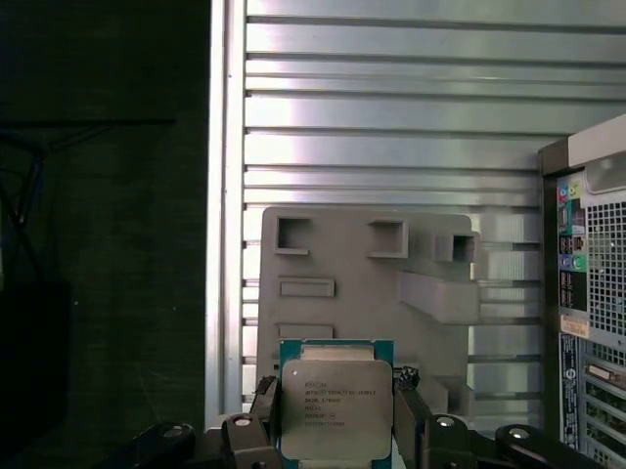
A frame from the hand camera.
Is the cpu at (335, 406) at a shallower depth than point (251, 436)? No.
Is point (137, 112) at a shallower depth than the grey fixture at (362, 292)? No.
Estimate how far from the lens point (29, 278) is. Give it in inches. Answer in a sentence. The estimated depth of point (29, 278) from the camera is 47.0in.
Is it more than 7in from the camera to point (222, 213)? Yes.
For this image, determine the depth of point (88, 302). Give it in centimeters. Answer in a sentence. The estimated depth of point (88, 302) from the camera is 121.0cm.
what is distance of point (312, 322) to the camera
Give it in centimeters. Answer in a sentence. The range from the camera to point (312, 322) is 39.5cm.
